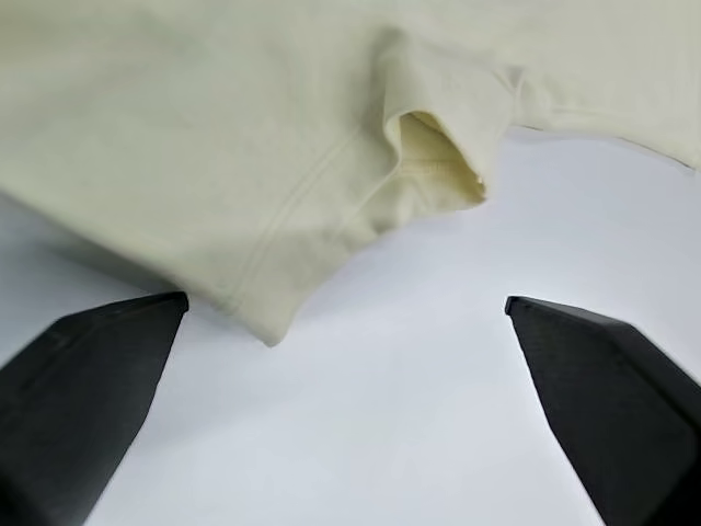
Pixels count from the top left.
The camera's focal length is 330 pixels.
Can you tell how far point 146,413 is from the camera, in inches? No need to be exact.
I'd estimate 3 inches.
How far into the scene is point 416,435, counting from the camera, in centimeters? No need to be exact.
It's 14 centimeters away.
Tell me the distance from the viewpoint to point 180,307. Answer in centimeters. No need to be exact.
9 centimeters, roughly.
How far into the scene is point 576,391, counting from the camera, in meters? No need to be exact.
That's 0.07 meters.
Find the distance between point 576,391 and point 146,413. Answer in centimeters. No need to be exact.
I get 10 centimeters.
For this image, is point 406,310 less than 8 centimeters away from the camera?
nope
